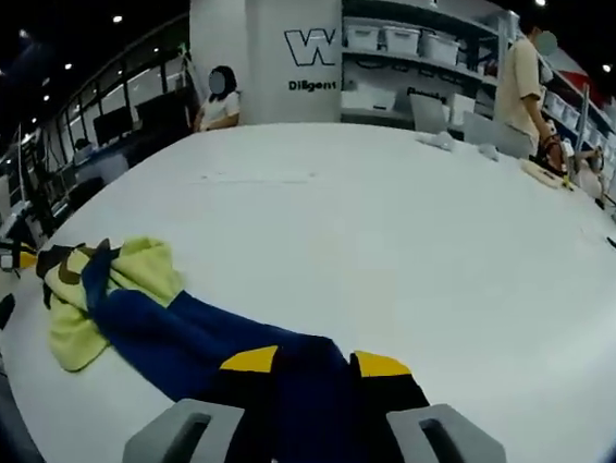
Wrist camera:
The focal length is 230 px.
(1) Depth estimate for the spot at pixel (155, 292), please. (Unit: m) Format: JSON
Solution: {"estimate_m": 0.18}
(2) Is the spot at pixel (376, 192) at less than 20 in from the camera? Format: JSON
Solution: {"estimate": true}
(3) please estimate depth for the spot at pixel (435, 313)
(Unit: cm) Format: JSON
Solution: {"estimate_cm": 18}
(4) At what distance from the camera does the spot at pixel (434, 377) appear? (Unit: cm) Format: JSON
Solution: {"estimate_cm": 13}
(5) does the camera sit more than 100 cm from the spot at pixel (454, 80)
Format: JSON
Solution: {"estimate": true}
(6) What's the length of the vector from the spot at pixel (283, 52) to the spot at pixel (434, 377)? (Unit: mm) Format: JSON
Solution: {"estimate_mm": 2788}
